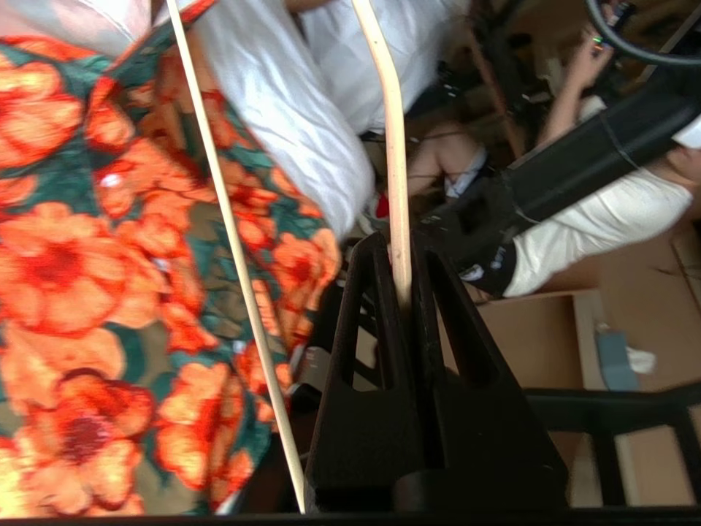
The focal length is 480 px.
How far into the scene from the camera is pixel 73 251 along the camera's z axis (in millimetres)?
361

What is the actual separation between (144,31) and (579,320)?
4.796 ft

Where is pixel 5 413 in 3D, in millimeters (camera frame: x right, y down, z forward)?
(-217, 95, 295)

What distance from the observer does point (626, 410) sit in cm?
28.5

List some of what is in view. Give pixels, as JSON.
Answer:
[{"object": "wire", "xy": [393, 131]}]

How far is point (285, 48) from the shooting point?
69.4 cm

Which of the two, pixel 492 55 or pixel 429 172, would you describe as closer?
pixel 492 55

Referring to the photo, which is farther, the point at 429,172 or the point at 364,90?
the point at 429,172

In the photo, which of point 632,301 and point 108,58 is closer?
point 108,58

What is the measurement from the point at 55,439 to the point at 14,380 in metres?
0.048

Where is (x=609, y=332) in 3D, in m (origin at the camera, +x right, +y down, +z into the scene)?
(0.806, 0.216, 1.450)

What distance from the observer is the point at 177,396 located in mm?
398

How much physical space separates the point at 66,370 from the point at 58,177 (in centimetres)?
15.1

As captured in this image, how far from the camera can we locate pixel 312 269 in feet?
1.936

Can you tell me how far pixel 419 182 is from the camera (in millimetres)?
1713

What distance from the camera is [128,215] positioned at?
1.352ft

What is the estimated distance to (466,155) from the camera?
5.206ft

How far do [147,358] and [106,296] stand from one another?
6.0 centimetres
